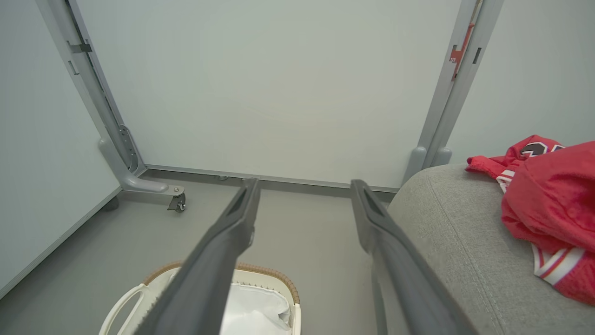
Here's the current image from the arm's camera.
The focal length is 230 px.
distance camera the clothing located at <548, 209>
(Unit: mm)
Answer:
It's 205 mm away.
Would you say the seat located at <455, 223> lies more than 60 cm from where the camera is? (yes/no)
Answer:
No
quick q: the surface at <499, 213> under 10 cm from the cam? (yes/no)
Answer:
No
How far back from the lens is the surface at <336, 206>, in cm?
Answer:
Around 83 cm.
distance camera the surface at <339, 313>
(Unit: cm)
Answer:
Approximately 53 cm.
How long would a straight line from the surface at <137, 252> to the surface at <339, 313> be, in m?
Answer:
Best guess: 0.61 m.
